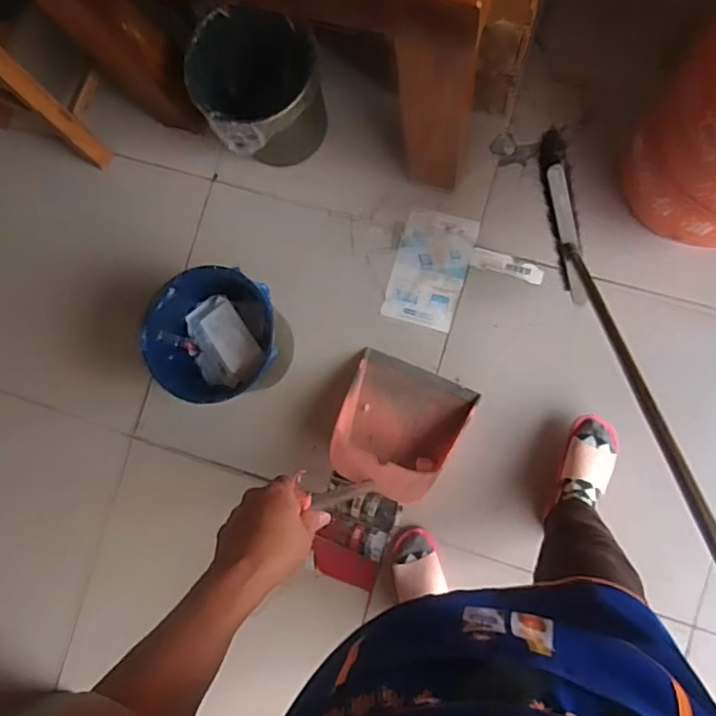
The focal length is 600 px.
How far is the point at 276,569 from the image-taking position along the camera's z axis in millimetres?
441

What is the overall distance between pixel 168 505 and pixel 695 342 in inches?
46.82

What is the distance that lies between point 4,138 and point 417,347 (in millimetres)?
1204

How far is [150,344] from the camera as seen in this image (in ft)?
3.618

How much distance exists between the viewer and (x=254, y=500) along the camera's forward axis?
488mm

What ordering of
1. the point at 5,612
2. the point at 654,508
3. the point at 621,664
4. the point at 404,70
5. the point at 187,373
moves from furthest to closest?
1. the point at 5,612
2. the point at 654,508
3. the point at 187,373
4. the point at 404,70
5. the point at 621,664

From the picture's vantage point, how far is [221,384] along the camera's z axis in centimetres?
115.6

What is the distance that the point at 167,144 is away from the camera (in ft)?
4.834

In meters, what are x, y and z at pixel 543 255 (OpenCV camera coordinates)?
(0.392, -0.217, 1.285)

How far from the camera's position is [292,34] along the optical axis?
1.195m

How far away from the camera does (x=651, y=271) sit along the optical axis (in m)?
1.180

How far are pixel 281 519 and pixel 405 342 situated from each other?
34.39 inches

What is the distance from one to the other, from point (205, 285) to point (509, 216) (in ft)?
2.158

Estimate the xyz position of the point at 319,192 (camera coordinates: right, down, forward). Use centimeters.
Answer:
(-8.8, -37.5, 136.9)

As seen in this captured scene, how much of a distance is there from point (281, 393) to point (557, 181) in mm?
694

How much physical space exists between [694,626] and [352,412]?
0.810 meters

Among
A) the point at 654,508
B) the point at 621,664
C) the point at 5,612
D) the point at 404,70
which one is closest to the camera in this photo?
the point at 621,664

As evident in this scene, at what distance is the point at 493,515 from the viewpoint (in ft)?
4.134

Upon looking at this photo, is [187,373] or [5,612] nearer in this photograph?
[187,373]

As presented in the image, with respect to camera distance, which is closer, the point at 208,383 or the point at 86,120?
the point at 208,383

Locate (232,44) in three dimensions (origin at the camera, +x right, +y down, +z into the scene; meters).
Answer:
(-0.254, -0.636, 1.222)

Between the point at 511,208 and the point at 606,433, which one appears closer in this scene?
the point at 606,433

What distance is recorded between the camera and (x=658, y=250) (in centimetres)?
117.1
